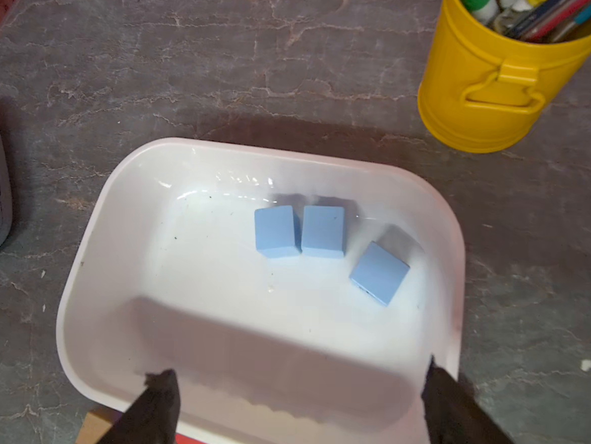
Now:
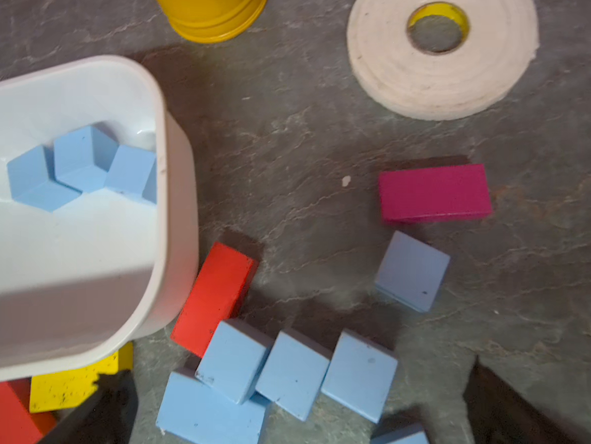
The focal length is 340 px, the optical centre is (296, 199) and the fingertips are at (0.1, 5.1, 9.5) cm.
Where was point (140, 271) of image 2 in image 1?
[355, 363]
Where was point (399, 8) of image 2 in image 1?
out of view
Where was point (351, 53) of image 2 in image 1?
out of view
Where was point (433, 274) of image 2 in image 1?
out of view
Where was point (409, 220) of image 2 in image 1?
out of view
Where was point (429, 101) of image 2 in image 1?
out of view
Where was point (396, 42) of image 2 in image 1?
out of view
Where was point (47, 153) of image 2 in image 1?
[296, 218]
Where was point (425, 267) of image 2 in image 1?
out of view
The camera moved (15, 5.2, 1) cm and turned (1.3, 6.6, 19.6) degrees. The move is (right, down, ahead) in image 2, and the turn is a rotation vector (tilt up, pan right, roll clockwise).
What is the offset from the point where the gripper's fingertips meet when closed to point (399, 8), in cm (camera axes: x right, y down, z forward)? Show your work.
In image 1: out of view, so can't triangulate
Estimated depth ≈ 24.3 cm
Right of the camera ≈ 7.3 cm
Down from the camera ≈ -12.7 cm
From the fingertips = (right, down, depth) - fingertips = (7.3, -12.7, 24.3) - (0.1, 5.1, 9.5) = (7.2, -17.8, 14.8) cm
Between the fingers? no
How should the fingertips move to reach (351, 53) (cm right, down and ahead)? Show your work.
In image 1: out of view, so can't triangulate
Estimated depth ≈ 24.0 cm
Right of the camera ≈ 3.9 cm
Down from the camera ≈ -9.6 cm
From the fingertips = (right, down, depth) - fingertips = (3.9, -9.6, 24.0) - (0.1, 5.1, 9.5) = (3.8, -14.7, 14.5) cm
Between the fingers? no
